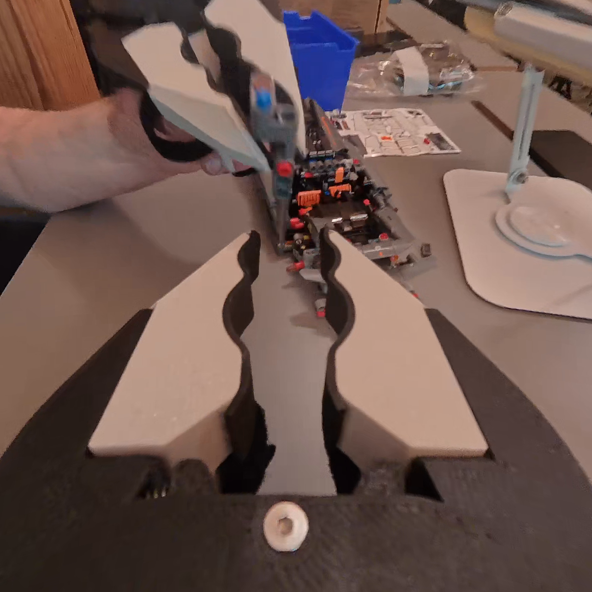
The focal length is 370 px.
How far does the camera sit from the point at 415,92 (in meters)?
0.605

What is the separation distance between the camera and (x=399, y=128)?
544 mm

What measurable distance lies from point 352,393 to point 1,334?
317 millimetres

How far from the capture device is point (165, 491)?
0.067m

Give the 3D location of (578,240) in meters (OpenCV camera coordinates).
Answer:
(0.281, -0.057, 0.371)

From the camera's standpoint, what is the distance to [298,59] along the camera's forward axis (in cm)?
47.9

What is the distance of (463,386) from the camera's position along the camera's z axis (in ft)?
0.249

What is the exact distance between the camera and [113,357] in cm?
8.0

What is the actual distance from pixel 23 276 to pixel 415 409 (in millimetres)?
366

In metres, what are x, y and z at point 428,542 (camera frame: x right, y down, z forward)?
(0.017, 0.032, 0.051)

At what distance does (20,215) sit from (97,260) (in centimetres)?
20.1

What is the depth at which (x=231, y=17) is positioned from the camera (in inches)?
6.26

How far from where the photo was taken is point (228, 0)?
164 millimetres

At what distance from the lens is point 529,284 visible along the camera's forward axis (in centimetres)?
33.3

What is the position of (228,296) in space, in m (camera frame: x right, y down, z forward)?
(-0.018, -0.001, 0.098)
